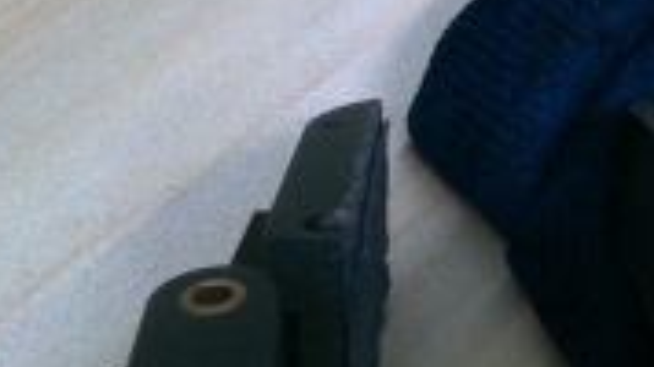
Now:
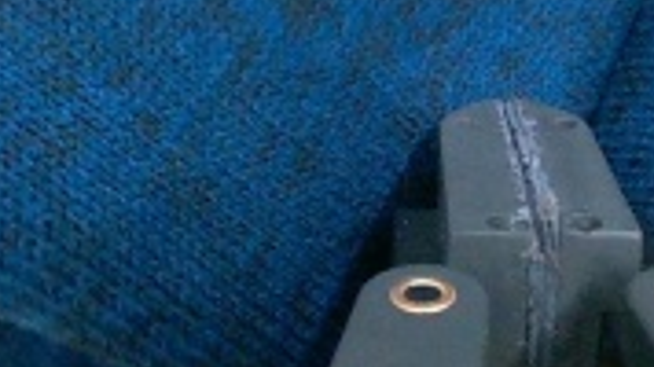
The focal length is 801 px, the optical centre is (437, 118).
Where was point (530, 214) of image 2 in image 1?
moved
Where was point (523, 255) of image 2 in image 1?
moved
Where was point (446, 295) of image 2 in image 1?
on the gripper
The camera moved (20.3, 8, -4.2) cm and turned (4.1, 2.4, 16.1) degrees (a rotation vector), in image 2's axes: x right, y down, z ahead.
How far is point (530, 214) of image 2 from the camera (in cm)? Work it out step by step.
Same point in image 1: it moved, so can't triangulate
Depth by eye ≈ 8.4 cm
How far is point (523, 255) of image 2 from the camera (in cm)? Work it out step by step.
Same point in image 1: it moved, so can't triangulate
Depth by eye ≈ 8.1 cm
